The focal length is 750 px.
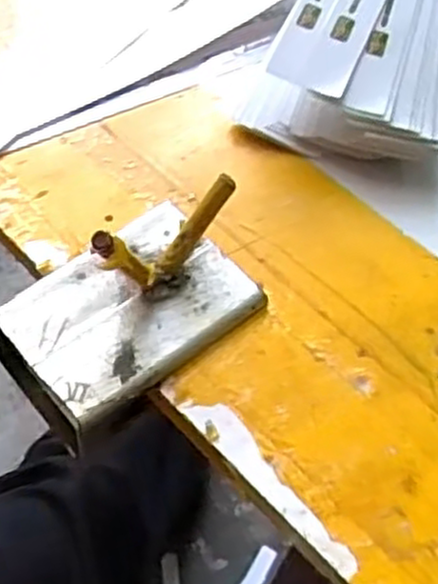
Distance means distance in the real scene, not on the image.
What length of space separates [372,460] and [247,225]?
99 mm

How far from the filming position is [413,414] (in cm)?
25.3

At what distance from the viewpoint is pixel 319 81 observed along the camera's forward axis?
0.296 metres

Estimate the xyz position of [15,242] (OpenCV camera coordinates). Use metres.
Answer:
(-0.077, -0.019, 0.279)

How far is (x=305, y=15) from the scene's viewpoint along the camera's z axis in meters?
0.309

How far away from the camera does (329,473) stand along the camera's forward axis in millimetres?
239

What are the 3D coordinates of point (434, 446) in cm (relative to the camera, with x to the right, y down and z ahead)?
(6.8, 4.9, 24.8)

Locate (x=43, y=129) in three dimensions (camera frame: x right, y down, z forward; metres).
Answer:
(-0.073, -0.068, 0.307)

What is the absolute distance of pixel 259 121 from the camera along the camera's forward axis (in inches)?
12.19

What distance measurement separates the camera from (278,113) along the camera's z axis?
1.010ft

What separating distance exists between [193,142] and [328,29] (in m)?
0.070

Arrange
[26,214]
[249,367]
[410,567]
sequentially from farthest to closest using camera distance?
1. [26,214]
2. [249,367]
3. [410,567]

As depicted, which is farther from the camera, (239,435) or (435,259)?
(435,259)

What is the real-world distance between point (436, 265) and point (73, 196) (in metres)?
0.140

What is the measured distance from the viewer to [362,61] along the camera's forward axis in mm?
301

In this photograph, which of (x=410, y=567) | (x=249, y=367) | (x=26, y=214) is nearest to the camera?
(x=410, y=567)

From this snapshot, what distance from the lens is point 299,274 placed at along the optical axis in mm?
280

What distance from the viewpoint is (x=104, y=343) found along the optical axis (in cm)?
25.1

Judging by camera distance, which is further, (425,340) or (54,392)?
(425,340)

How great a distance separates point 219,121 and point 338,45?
0.055m

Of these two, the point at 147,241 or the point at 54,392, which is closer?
the point at 54,392

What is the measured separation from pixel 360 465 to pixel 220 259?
0.086 metres

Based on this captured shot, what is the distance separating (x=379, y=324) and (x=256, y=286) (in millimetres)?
45
